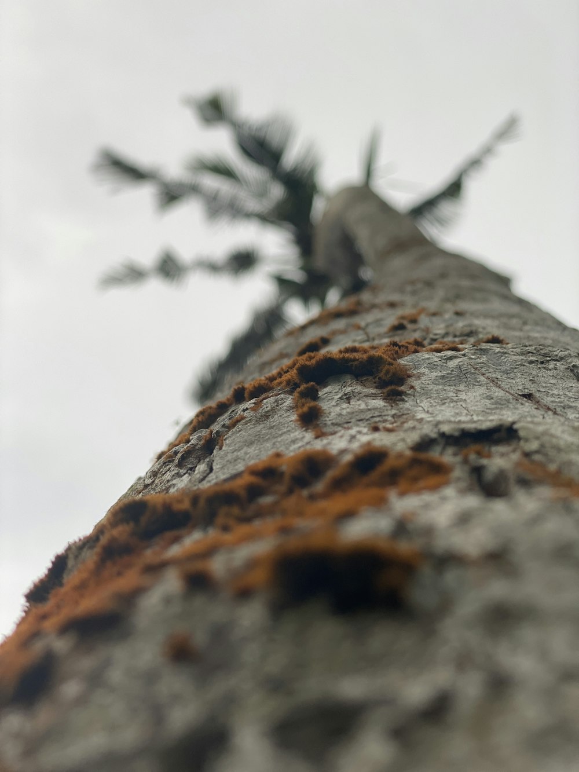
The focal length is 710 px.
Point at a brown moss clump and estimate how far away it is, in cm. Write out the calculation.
Location: (317, 375)
Endpoints: (157, 456), (458, 343)
Apparent size = √((458 − 157)² + (456 − 343)²) = 322 px
Real size ≈ 11.0 cm
Depth = focal length × real size / apparent size = 710 × 11.0 / 322 = 24.3 cm
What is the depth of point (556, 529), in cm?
14.3
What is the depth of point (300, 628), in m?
0.14
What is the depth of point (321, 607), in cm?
13.7
